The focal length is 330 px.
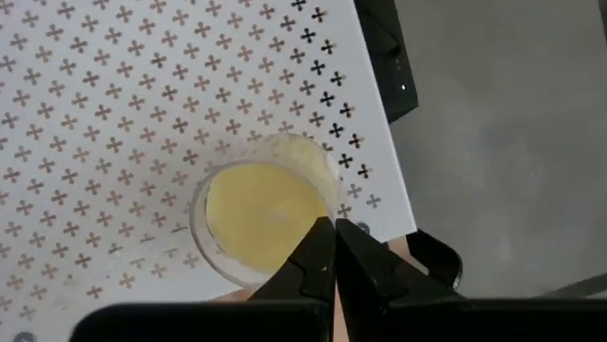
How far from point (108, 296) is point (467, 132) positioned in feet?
4.31

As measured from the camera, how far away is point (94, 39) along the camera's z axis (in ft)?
0.48

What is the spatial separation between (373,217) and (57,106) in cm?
15.6

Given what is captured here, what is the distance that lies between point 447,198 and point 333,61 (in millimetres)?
1220

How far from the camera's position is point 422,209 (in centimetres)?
122.8

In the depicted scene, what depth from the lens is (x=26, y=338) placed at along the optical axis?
15.2 cm

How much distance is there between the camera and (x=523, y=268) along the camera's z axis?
4.257ft

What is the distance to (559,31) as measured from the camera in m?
1.27

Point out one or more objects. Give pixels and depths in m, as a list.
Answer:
- yellow candle (261, 214): 0.118 m

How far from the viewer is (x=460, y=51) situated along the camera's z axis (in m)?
1.22

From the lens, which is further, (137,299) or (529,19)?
(529,19)

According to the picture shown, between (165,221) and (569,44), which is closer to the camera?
(165,221)

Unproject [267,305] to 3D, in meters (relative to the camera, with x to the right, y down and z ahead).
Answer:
(-0.004, 0.014, 0.035)

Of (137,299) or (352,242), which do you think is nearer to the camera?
(352,242)

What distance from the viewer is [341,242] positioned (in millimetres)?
86

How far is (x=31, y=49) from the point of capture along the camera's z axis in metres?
0.14

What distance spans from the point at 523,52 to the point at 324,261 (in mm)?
1533

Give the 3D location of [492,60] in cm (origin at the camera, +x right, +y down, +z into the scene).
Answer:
(72.7, -42.2, 124.0)
